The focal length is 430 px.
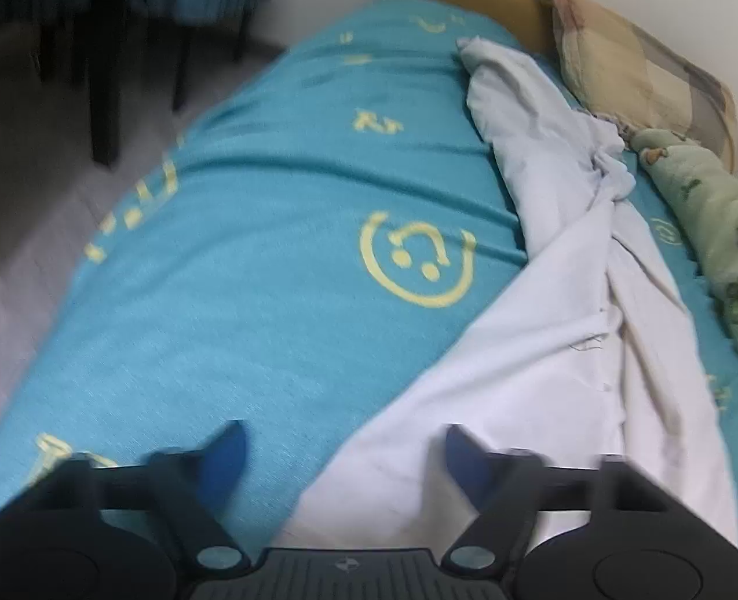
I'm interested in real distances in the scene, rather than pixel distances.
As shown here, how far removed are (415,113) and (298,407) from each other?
311 millimetres

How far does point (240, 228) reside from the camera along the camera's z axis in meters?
0.232

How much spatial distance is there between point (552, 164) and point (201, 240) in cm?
29.9

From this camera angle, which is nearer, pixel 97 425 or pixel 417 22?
pixel 97 425

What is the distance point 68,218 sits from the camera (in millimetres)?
651

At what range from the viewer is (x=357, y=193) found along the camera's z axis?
276mm

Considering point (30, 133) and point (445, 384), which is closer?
point (445, 384)

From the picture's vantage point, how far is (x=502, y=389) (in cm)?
20.5

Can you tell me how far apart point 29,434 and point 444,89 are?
50.2cm

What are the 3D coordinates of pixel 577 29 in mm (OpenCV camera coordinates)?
(463, -601, 735)

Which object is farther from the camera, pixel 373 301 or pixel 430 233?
pixel 430 233

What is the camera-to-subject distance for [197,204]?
0.784 ft

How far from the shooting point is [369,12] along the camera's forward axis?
612 mm

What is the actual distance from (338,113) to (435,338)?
0.217 metres

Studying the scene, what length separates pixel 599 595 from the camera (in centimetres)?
4.5

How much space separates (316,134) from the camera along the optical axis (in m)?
0.303

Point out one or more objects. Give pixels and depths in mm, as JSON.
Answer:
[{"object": "teal bed sheet", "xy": [258, 301], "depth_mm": 205}, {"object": "dark-legged table", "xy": [107, 40], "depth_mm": 536}, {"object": "white garment", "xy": [569, 330], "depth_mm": 245}]

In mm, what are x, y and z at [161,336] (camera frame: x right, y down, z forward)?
(-93, 16, 179)
